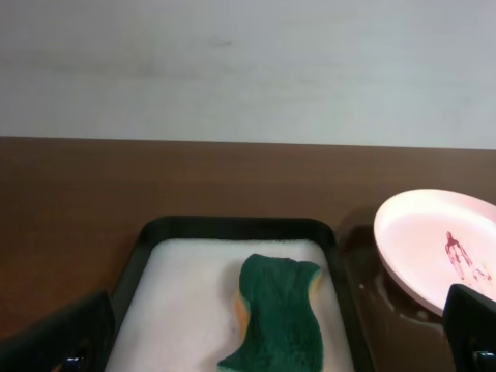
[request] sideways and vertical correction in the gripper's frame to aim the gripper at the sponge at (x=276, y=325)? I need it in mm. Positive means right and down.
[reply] [-3, 130]
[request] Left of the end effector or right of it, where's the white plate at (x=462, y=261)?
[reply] right
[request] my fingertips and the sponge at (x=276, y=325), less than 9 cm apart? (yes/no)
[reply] No.
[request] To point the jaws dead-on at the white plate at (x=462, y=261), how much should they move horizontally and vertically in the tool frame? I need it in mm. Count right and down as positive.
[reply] [190, 153]
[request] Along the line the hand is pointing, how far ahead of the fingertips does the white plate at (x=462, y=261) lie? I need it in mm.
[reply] 211
